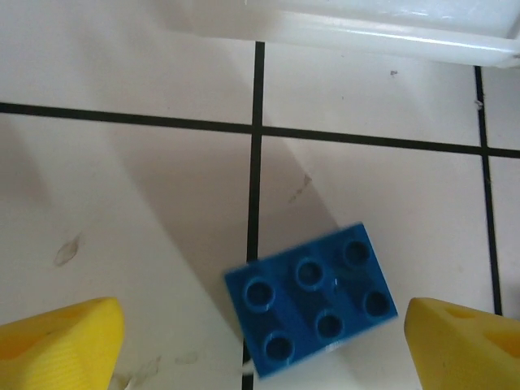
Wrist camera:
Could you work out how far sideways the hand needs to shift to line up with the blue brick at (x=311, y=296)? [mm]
Right by 14 millimeters.
